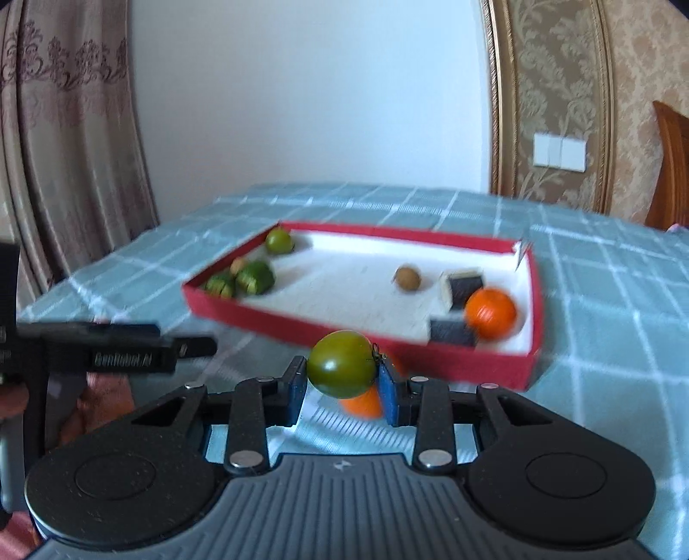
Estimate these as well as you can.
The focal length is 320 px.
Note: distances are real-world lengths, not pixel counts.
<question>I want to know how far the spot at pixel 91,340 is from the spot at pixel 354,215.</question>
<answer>about 45.2 cm</answer>
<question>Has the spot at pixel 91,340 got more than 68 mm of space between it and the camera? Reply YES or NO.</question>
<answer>YES</answer>
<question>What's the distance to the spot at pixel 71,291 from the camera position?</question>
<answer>about 38.6 cm</answer>
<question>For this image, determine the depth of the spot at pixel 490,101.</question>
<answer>about 66.5 cm</answer>
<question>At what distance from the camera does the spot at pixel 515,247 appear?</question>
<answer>about 31.5 cm</answer>
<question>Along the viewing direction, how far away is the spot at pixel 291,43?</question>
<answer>about 75.8 cm</answer>
